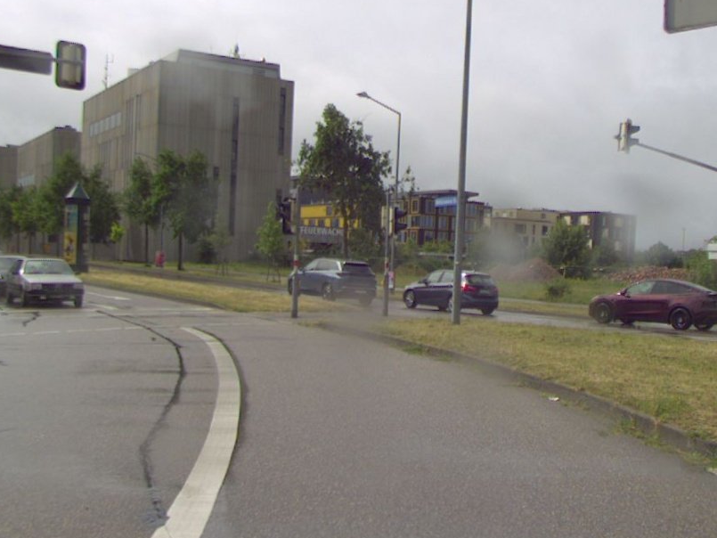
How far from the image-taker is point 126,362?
13.3 meters

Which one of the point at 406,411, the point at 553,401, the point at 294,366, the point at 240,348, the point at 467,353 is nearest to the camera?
the point at 406,411

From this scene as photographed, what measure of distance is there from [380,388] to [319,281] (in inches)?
910

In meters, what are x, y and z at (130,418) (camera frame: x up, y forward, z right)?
(-1.39, 8.56, -2.20)

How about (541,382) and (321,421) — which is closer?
(321,421)

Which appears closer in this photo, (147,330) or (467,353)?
(467,353)

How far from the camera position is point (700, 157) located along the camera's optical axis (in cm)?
2955

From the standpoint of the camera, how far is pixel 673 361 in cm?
1280

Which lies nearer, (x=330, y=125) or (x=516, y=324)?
(x=516, y=324)

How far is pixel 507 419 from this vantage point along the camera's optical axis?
8549 millimetres

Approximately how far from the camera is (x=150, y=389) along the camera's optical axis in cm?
1059

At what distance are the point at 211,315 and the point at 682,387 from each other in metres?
15.4

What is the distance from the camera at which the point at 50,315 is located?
22.3m

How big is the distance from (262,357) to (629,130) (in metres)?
16.9

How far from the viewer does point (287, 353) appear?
570 inches

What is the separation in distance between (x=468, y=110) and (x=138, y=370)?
11.0 m

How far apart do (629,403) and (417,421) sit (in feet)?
7.17

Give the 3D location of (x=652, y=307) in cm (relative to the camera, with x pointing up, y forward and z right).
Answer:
(-126, 2944, 989)

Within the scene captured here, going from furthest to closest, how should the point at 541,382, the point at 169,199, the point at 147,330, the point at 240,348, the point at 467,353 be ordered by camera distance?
the point at 169,199, the point at 147,330, the point at 240,348, the point at 467,353, the point at 541,382

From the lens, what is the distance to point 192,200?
7571cm

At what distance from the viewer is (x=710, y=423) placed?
7632 mm

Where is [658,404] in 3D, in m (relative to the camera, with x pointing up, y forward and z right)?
(-1.26, 8.42, 2.89)

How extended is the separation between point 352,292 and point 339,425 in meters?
24.3
